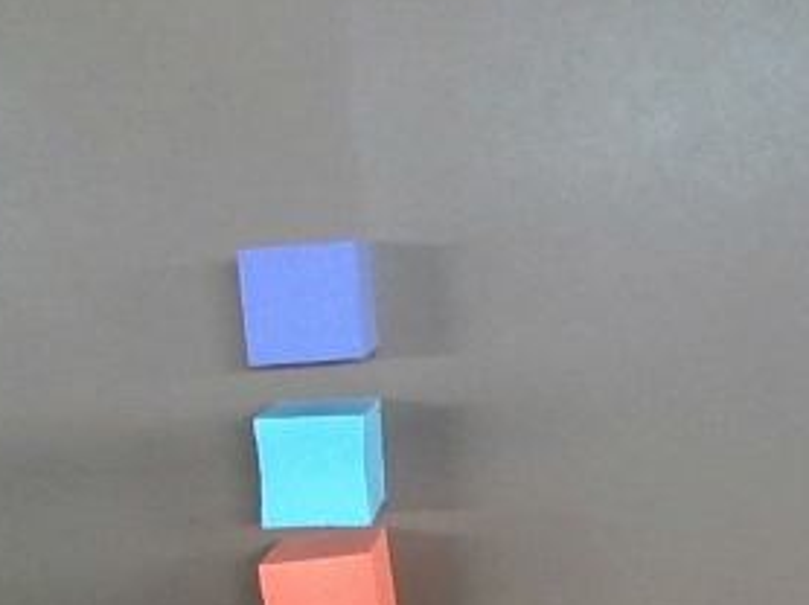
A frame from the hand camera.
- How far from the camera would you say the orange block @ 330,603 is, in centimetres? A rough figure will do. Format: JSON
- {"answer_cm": 60}
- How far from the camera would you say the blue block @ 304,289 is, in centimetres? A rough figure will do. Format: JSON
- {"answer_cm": 57}
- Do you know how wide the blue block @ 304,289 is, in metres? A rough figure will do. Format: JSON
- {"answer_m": 0.07}
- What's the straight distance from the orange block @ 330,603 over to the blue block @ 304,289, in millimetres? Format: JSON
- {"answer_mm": 167}
